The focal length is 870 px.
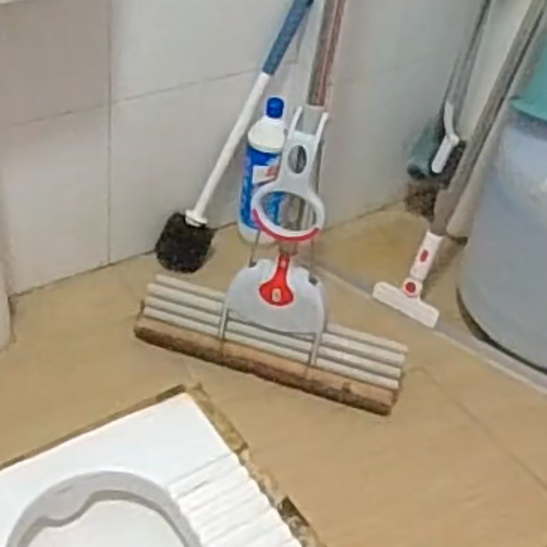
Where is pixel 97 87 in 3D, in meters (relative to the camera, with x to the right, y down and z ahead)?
(-0.248, -0.263, 1.200)

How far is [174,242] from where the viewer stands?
1452 mm

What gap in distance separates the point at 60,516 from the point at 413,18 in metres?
0.931

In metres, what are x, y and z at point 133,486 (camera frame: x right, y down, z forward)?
(-0.180, 0.272, 1.136)

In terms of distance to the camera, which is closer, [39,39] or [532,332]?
[39,39]

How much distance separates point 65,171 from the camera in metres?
1.245

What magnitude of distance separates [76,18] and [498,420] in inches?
32.14

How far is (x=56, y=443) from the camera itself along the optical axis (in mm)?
1183

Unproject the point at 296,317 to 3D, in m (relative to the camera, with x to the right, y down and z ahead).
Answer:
(0.032, 0.060, 1.213)

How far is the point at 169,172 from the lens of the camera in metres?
1.371

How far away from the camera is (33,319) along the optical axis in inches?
52.29

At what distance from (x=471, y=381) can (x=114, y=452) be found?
0.534 metres

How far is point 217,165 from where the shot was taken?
4.608 ft

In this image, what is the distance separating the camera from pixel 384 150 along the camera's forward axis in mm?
1526

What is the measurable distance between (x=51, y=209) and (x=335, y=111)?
548 mm

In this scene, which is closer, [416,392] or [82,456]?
[82,456]

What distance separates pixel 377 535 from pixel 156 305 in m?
0.448

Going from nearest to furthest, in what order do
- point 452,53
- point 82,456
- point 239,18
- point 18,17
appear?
point 18,17
point 82,456
point 239,18
point 452,53

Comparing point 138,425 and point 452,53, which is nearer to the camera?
point 138,425

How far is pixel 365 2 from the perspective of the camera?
143.4 cm

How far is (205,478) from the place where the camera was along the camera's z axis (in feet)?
3.737

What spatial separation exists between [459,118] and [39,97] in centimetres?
67.5

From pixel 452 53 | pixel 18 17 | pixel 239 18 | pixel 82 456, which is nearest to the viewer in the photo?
pixel 18 17
